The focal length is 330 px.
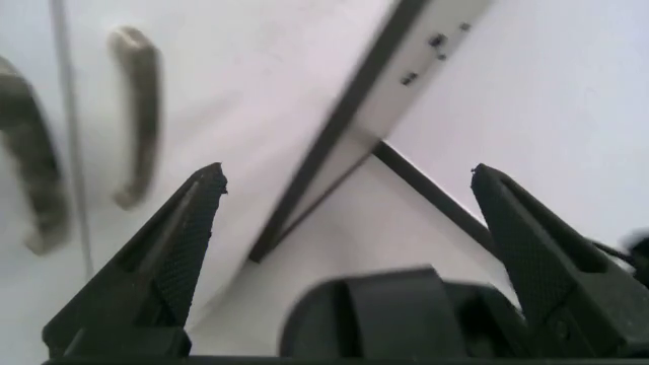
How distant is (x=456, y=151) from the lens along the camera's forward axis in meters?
1.037

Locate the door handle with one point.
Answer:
[137, 112]

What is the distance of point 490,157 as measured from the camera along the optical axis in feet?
3.310

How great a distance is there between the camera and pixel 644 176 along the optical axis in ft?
2.747

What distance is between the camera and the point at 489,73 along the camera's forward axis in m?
0.885
